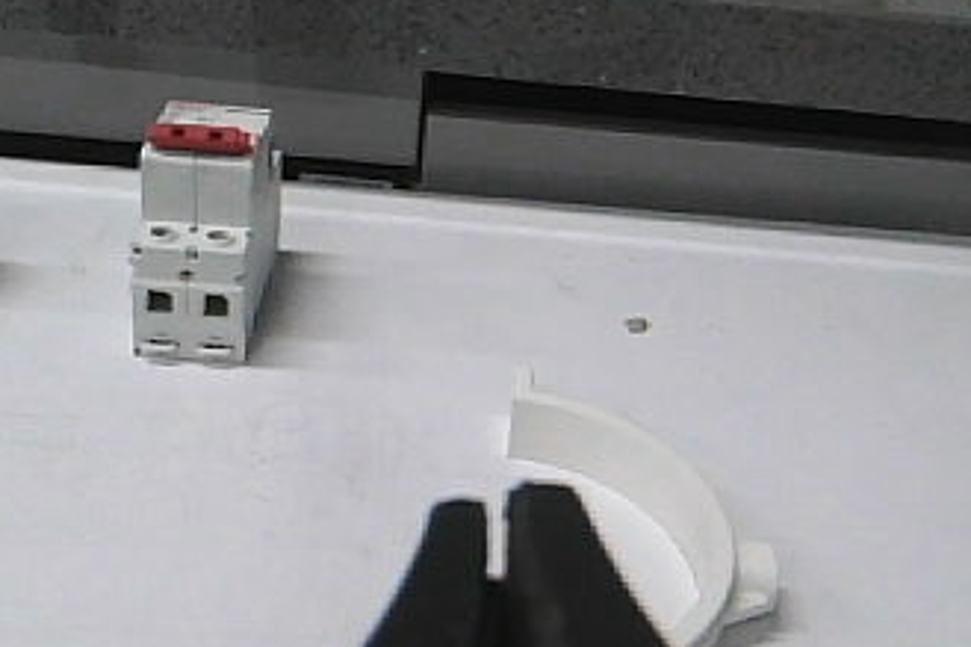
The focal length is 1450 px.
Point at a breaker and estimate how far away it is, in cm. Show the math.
Pixel: (205, 243)
Endpoints: (192, 360), (218, 104)
Span in the image = sqrt((218 - 192)^2 + (360 - 104)^2) = 257 px
Real span ≈ 8.4 cm
Distance from the camera = focal length * real span / span in the image = 1450 * 8.4 / 257 = 47.4 cm
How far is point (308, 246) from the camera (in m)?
0.55
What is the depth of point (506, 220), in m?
0.58
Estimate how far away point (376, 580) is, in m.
0.39
